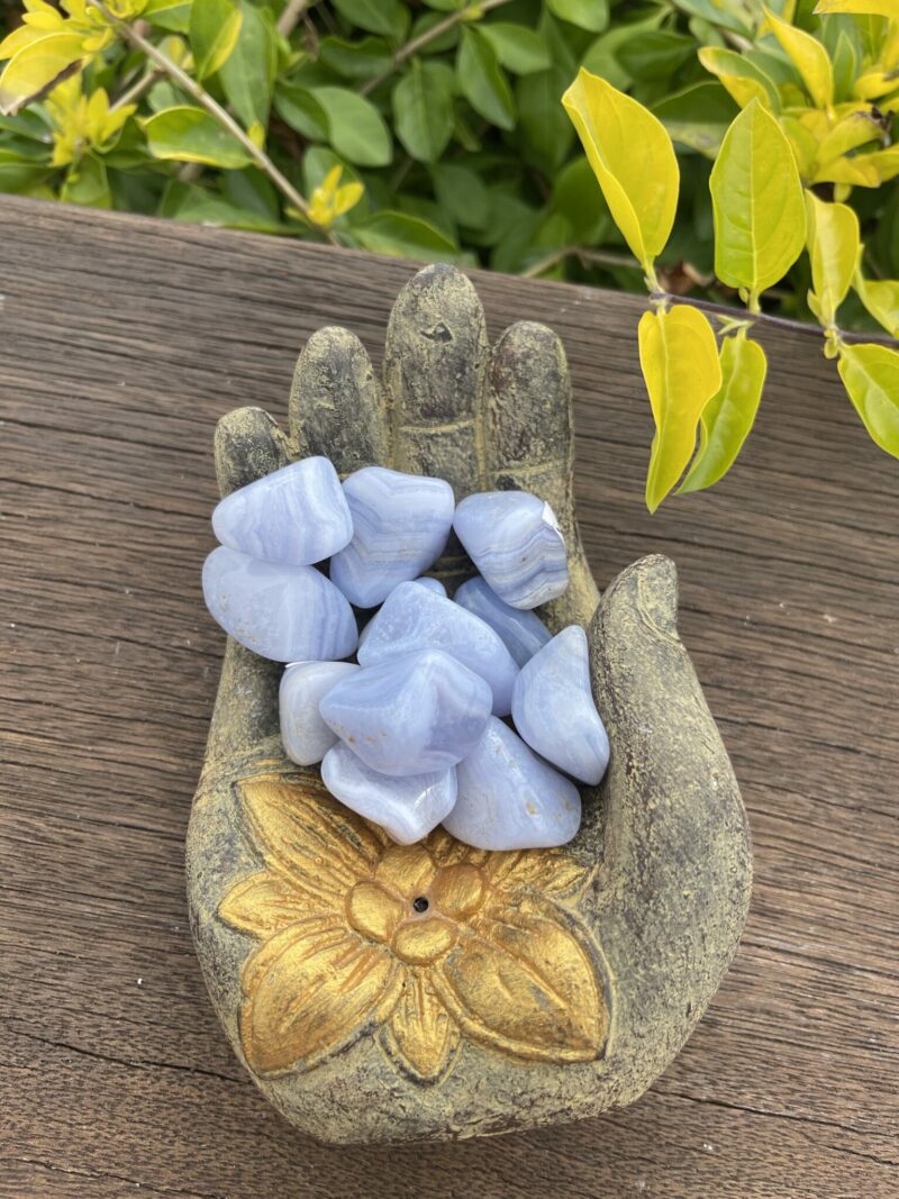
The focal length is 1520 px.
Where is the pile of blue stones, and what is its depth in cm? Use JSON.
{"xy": [415, 651], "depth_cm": 23.5}
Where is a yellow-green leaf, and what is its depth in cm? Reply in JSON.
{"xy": [675, 389], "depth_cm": 22.9}
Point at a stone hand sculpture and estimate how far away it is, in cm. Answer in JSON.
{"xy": [445, 914], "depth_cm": 23.9}
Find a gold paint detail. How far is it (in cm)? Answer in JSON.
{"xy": [406, 943], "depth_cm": 23.6}
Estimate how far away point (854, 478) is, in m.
0.29
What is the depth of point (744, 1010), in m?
0.27
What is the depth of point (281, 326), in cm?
29.6
